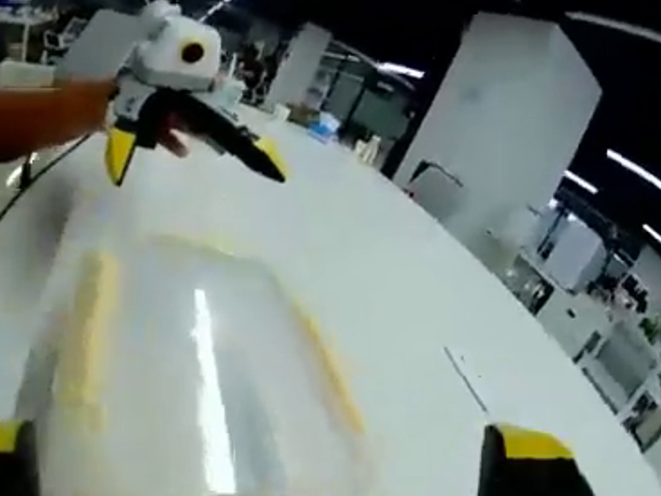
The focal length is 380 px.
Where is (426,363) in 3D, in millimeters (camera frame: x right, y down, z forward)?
(127, 144, 457)

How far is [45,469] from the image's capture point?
0.444 feet

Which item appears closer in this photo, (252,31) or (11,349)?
(11,349)

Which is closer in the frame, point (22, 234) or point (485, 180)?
point (22, 234)

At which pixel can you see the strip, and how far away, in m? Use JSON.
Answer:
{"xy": [466, 381], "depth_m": 0.469}

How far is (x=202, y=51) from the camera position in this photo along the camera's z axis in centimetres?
31.1

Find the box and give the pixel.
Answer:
(200, 389)

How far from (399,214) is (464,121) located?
241.0 centimetres

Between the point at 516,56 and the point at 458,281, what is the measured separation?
111.44 inches

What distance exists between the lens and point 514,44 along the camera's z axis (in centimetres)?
270.4

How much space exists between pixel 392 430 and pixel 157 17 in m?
0.448

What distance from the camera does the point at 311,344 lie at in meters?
0.241

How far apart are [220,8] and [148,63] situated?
6937 millimetres

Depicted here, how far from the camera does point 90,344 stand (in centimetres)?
14.2

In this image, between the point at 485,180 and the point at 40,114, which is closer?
the point at 40,114

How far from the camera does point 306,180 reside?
3.210ft

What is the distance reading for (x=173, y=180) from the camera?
1.856ft

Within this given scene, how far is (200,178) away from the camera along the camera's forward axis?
0.630 metres

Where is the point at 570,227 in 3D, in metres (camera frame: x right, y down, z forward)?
(1.670, -0.158, 2.225)
